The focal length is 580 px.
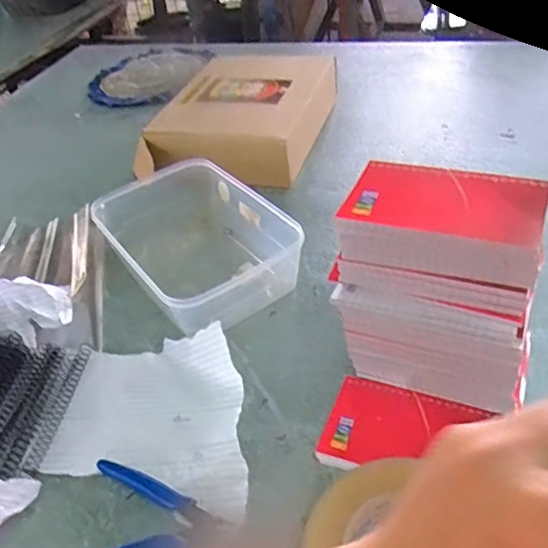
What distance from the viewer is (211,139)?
0.792 m

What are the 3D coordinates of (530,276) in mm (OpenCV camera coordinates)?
(166, 2, 374)

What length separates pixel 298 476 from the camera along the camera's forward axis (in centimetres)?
45.3

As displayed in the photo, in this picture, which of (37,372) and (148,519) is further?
(37,372)

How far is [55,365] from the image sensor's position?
22.30 inches

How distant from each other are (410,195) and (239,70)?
613 mm

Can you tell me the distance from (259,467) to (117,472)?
0.117 meters

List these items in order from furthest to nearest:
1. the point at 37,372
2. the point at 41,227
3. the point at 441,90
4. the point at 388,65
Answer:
1. the point at 388,65
2. the point at 441,90
3. the point at 41,227
4. the point at 37,372

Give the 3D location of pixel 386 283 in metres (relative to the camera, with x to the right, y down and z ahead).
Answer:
(0.084, 0.007, 0.429)

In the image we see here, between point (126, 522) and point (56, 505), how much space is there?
0.064 metres

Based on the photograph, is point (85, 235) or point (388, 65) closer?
point (85, 235)

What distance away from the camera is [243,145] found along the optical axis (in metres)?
0.787

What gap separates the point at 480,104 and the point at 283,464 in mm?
708

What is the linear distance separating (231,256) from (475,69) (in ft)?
2.184

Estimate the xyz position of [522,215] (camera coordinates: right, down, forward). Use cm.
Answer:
(16.1, -3.8, 37.4)

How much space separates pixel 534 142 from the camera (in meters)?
0.817

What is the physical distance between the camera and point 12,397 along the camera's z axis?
1.748 ft

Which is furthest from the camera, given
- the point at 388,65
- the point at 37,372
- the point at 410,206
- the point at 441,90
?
the point at 388,65

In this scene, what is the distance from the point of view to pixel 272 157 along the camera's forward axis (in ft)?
2.537

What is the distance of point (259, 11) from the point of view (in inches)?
72.40

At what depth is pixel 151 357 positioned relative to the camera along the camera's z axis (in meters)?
0.572

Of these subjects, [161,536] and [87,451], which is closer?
[161,536]

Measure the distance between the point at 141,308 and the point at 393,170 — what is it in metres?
0.344
